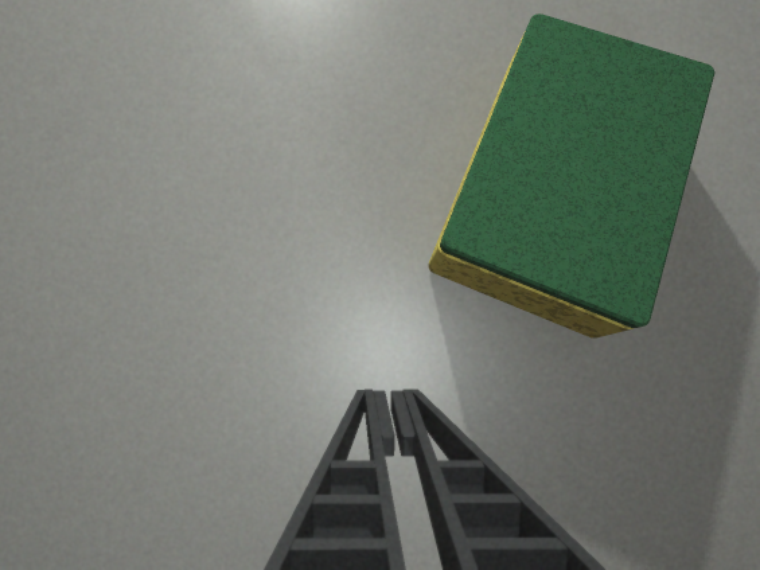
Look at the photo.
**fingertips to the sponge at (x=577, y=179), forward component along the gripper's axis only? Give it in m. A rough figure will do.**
0.09 m

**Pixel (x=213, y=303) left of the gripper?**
Yep

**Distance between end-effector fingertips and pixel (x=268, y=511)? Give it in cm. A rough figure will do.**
12 cm

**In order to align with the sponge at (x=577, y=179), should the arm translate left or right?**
Right

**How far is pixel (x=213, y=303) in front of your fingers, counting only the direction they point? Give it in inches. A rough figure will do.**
4 in

